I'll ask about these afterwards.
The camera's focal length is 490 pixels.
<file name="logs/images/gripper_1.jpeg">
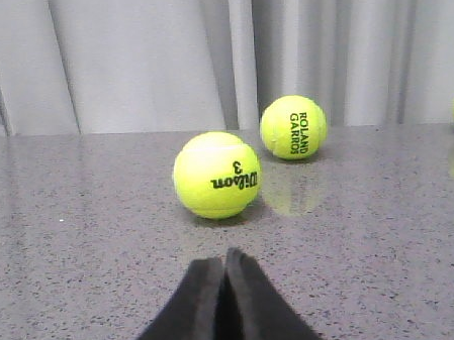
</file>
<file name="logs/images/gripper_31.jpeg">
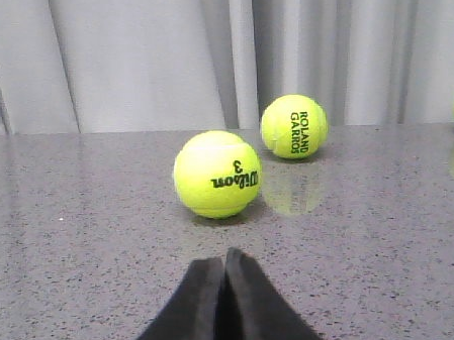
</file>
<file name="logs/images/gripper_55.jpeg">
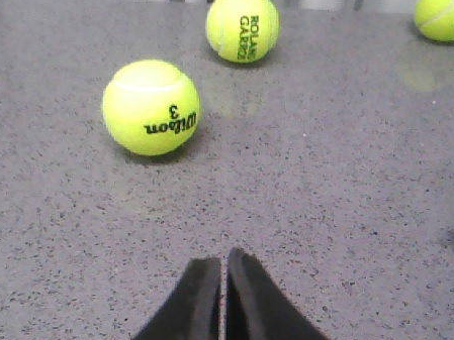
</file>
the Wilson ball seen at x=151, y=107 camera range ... 13 in
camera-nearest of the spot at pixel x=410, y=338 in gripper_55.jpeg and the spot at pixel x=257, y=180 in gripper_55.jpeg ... the spot at pixel x=410, y=338 in gripper_55.jpeg
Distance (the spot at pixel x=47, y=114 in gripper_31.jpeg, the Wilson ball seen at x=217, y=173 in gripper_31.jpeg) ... 16 in
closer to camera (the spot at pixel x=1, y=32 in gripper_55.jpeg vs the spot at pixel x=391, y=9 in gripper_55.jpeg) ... the spot at pixel x=1, y=32 in gripper_55.jpeg
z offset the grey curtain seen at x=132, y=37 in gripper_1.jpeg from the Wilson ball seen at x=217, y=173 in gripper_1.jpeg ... 10 in
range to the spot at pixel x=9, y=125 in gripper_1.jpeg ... 27 in
